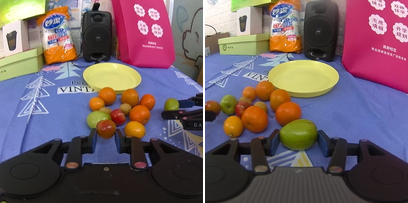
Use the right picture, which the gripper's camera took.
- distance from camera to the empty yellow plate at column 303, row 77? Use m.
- I'd estimate 0.343 metres.
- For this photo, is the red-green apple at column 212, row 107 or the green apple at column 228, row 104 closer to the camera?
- It's the red-green apple.
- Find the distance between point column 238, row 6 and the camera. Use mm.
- 443 millimetres, roughly.
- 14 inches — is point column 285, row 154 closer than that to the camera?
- yes
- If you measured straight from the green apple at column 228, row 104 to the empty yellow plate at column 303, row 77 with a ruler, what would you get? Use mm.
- Straight line: 208 millimetres.
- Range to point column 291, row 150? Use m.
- Around 0.160 metres.
